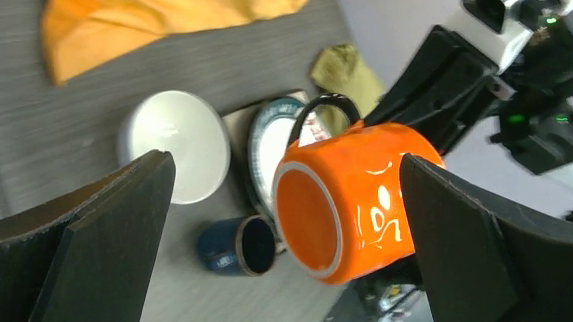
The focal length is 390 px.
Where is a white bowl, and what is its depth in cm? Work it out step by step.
Pixel: (172, 121)
Opposite edges: (133, 111), (224, 178)
Apparent size = √((224 - 133)² + (178 - 111)²) = 113 px
Physical size ≈ 12.2 cm
Depth = focal length × physical size / apparent size = 390 × 12.2 / 113 = 42.1 cm
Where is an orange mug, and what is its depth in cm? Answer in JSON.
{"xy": [339, 208], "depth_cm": 20.5}
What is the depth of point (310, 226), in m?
0.227
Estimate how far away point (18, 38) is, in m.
0.368
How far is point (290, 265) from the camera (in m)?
0.570
